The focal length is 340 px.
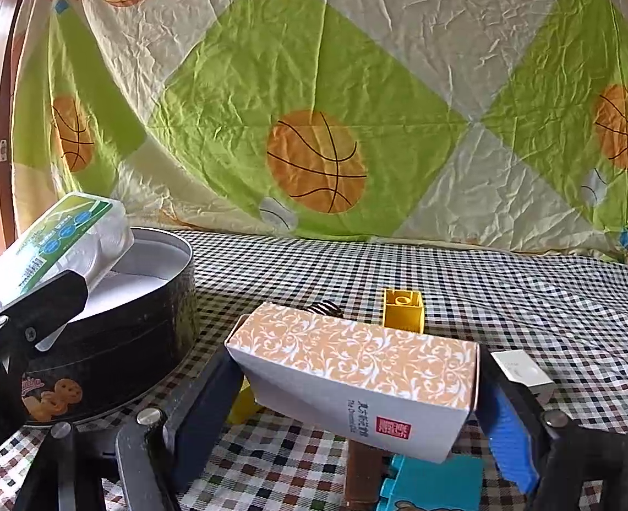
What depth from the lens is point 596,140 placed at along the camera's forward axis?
0.407m

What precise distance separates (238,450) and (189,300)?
13.3 cm

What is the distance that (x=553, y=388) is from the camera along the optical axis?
0.584ft

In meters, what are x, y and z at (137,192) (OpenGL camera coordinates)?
(-0.336, 0.117, -0.572)

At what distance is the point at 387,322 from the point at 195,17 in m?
0.555

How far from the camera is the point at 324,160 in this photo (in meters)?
0.499

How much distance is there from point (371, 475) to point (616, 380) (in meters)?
0.235

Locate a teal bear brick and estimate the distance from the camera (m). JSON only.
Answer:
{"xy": [430, 500], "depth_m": 0.104}

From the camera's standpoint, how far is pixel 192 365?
0.240m

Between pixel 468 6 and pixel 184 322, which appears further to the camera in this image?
pixel 468 6

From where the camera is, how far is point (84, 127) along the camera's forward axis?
529mm

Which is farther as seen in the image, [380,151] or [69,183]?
[69,183]

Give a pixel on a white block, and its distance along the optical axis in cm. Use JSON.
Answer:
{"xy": [523, 368], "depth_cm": 19.6}

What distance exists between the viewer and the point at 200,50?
46.0 cm

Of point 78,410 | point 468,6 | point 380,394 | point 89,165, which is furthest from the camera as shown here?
point 89,165

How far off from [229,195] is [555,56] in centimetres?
60.7

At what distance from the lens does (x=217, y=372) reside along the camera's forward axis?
0.301ft

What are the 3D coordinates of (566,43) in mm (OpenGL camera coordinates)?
(414, 366, -366)

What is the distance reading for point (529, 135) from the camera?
1.424 ft

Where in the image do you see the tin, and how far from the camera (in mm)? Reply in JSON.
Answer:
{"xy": [138, 329], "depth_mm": 202}
